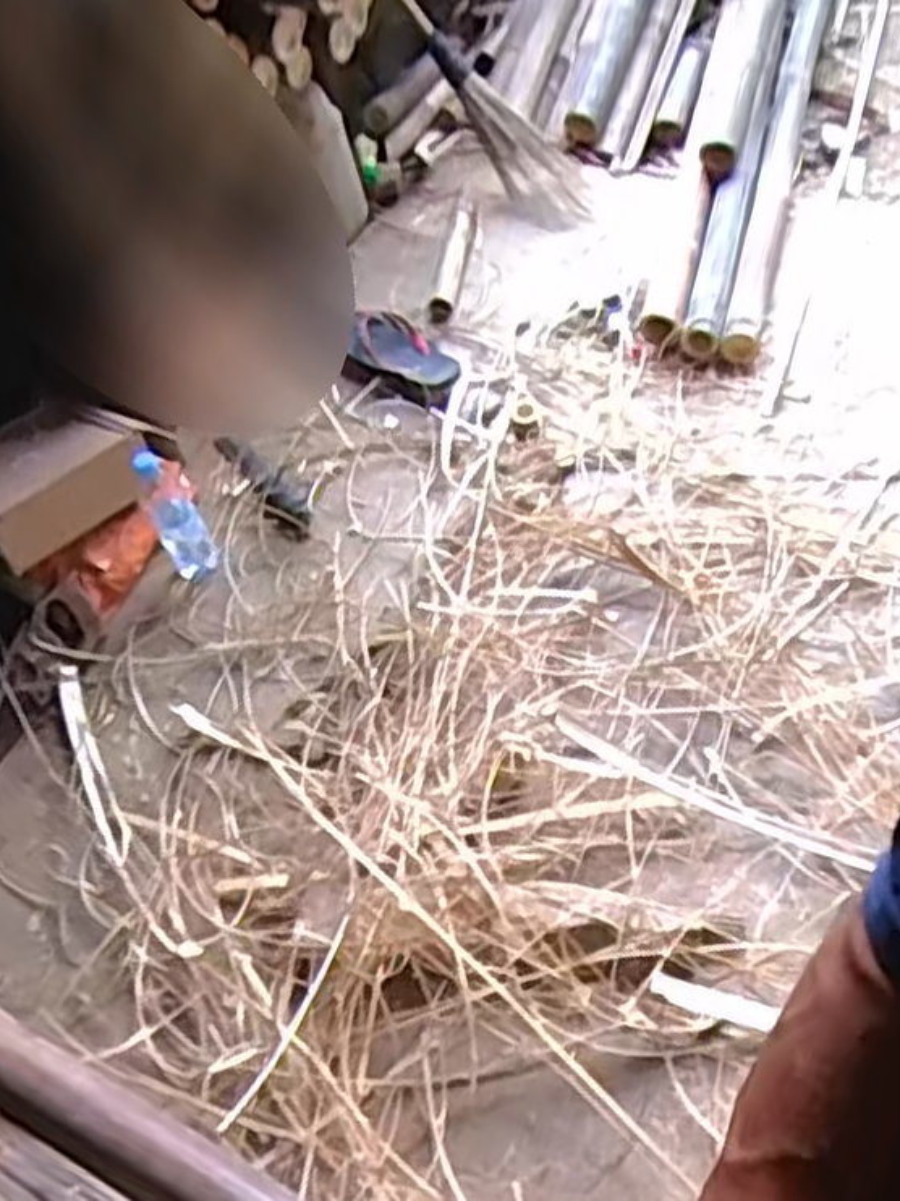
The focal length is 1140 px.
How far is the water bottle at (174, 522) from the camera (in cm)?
171.9
